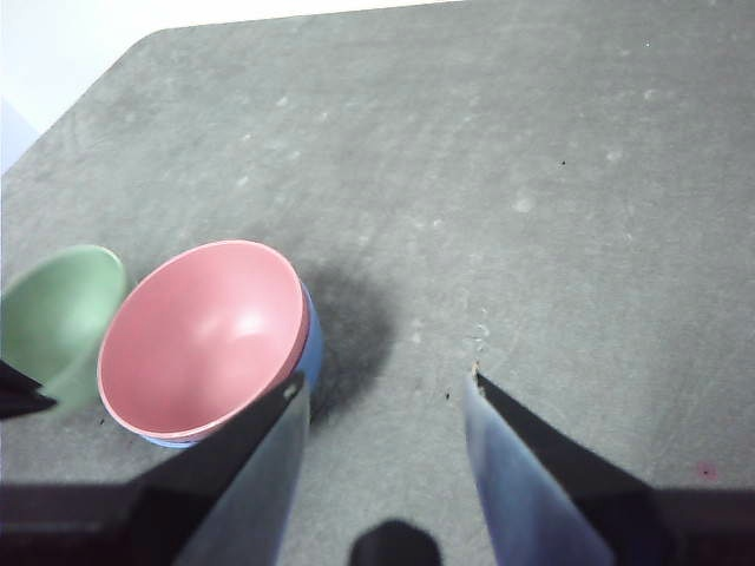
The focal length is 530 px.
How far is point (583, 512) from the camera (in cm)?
7.3
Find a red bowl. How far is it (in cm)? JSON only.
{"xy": [208, 333], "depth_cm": 43.6}
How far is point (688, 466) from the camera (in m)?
0.307
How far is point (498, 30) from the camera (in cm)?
62.4
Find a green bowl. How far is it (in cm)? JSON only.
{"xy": [61, 305], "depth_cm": 49.0}
